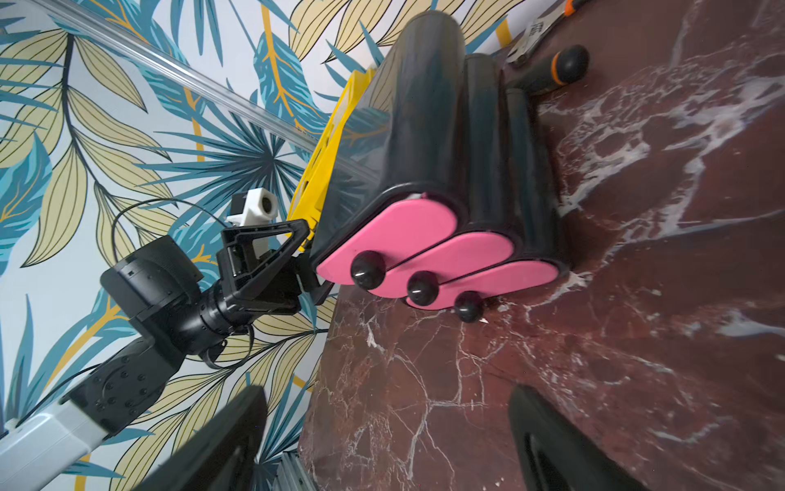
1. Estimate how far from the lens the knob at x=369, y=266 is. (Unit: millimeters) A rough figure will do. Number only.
217
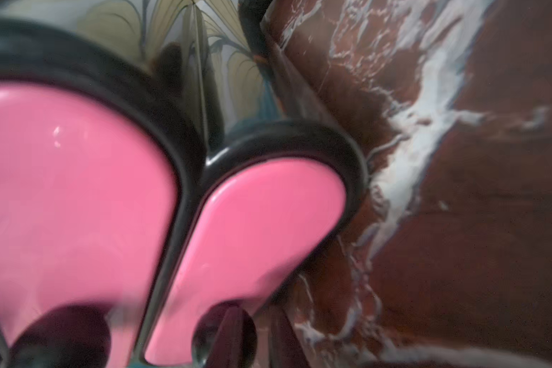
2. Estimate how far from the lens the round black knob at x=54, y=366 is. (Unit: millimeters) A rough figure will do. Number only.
75
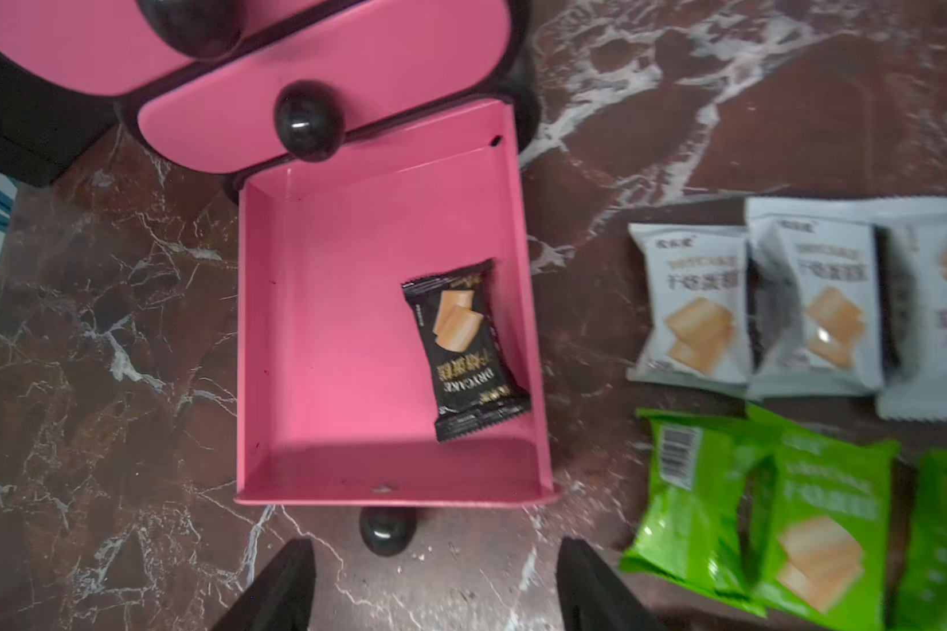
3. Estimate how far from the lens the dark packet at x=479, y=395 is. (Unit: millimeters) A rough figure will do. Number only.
195
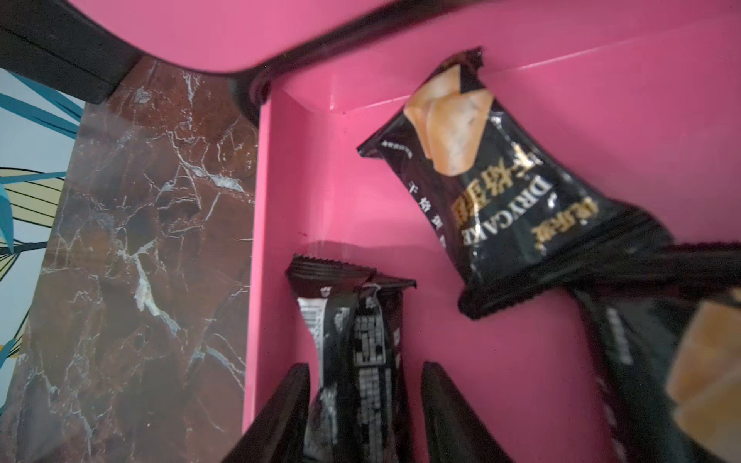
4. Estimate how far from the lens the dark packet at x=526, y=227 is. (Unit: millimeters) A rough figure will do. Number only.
71
